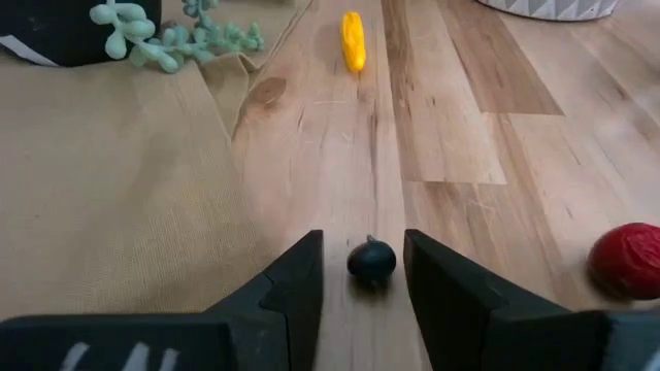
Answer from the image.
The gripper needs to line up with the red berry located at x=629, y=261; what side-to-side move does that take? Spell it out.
Seven centimetres right.
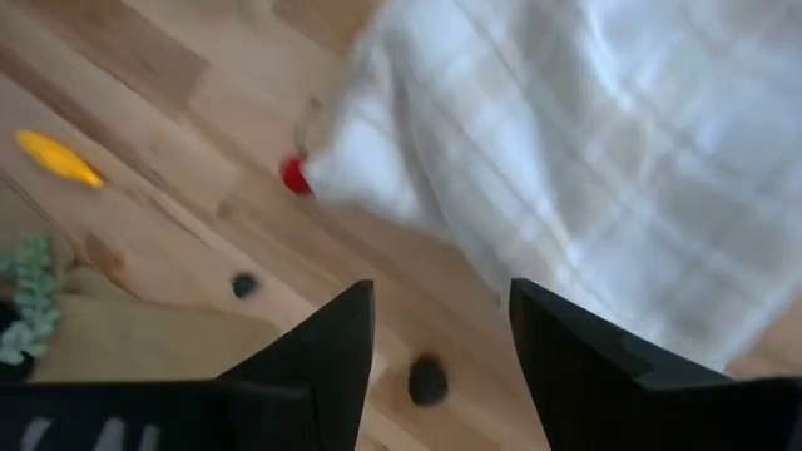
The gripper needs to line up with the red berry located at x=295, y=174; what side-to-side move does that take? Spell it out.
Seven centimetres left.
